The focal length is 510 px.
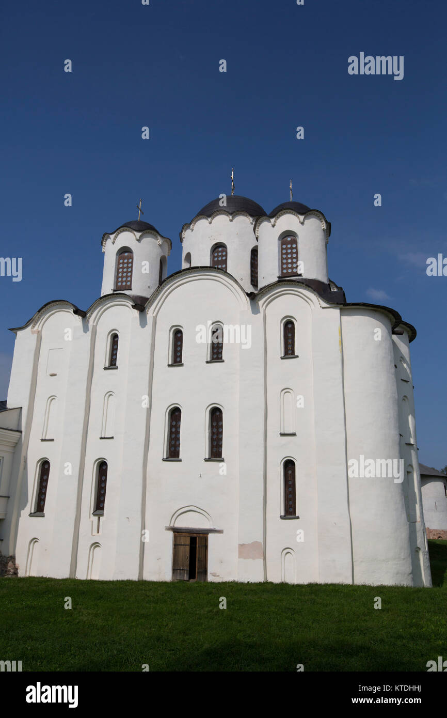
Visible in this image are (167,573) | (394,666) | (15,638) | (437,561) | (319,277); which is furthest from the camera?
(437,561)

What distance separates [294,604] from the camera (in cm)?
1240

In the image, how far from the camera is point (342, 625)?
10688 millimetres

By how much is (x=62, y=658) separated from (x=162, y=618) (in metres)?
3.07

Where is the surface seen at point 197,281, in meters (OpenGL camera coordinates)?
(-0.96, 2.87, -19.05)

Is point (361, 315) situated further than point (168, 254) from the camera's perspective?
No

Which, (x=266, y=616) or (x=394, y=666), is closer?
(x=394, y=666)

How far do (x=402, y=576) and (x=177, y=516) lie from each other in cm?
709

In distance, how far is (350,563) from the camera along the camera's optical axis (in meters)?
14.8

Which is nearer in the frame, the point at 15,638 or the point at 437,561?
the point at 15,638

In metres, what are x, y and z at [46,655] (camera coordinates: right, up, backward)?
(-3.12, -5.21, -9.05)

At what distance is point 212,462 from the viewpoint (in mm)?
16844

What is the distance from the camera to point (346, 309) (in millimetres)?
17391

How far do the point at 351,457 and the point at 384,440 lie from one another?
123cm

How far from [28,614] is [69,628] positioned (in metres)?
1.71

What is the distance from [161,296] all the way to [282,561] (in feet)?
33.2

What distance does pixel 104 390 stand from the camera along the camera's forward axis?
1902cm

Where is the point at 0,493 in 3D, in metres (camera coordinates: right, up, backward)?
(-8.06, -4.83, -18.58)

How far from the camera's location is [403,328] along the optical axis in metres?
19.8

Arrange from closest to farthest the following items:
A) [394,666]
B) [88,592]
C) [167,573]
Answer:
[394,666], [88,592], [167,573]

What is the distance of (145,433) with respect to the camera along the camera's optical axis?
1780 centimetres

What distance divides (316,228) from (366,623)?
1405cm

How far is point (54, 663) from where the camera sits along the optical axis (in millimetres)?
8617
